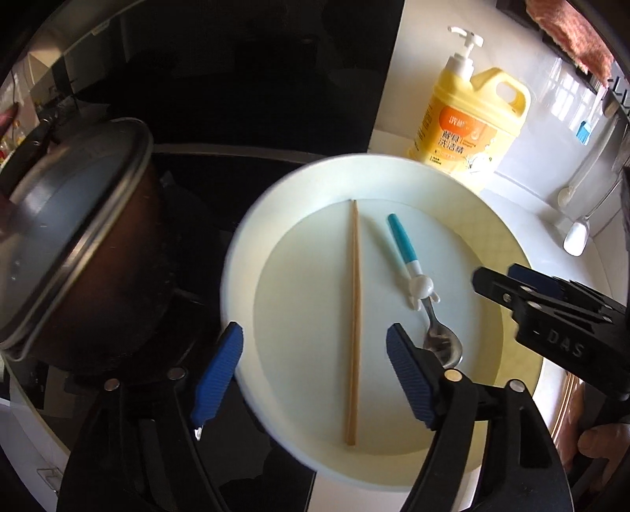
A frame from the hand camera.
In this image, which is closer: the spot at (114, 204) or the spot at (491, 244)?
the spot at (114, 204)
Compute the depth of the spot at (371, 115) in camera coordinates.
approx. 0.258 metres
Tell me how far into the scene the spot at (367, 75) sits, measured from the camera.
approx. 0.212 metres
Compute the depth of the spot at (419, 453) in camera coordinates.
approx. 0.137 metres
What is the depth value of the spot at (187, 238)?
approx. 0.187 metres
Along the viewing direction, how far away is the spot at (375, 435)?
approx. 0.148 metres
